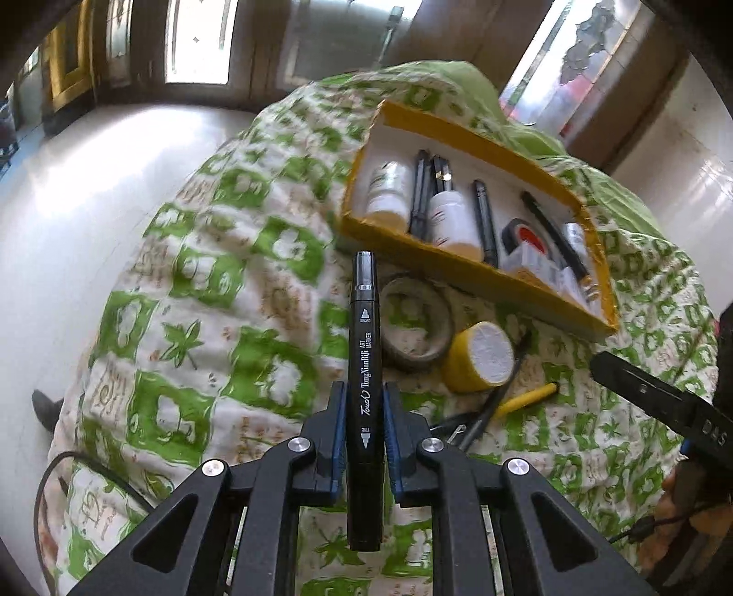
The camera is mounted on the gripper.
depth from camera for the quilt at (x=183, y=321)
12.2 cm
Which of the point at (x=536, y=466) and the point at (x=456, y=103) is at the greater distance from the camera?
the point at (x=456, y=103)
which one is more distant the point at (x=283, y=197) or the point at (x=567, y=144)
the point at (x=567, y=144)
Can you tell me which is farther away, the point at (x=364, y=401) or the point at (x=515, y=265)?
the point at (x=515, y=265)
